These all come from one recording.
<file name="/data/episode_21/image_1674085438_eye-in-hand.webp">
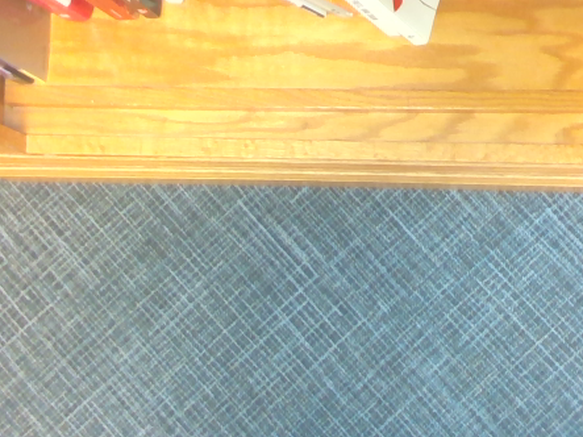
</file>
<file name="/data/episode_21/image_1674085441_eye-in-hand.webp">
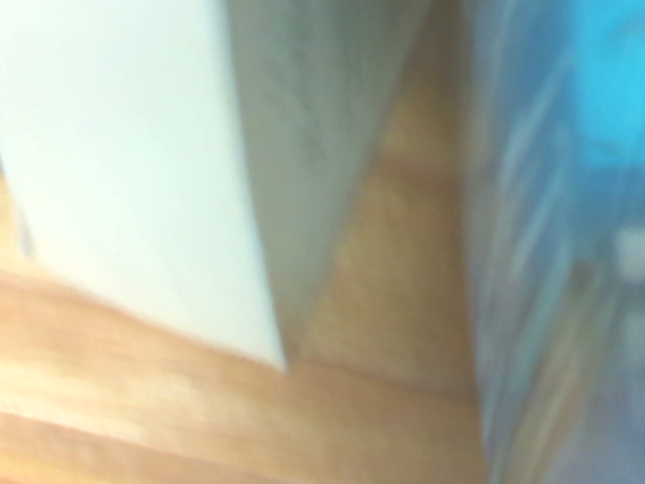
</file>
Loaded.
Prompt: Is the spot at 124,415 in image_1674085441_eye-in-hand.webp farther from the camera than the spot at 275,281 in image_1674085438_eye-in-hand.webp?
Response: No

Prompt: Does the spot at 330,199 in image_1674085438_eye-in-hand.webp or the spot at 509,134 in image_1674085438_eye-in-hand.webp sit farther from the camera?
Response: The spot at 330,199 in image_1674085438_eye-in-hand.webp

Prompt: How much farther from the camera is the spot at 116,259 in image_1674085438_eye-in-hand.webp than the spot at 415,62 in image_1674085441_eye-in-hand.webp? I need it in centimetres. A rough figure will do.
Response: 89 cm

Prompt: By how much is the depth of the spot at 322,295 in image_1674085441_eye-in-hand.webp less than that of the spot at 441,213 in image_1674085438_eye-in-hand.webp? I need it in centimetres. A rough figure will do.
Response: 88 cm

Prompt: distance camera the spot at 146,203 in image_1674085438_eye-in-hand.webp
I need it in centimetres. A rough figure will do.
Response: Roughly 111 cm

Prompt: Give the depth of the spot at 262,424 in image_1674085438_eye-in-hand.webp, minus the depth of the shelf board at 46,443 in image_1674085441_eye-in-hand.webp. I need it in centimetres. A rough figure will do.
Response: 90 cm

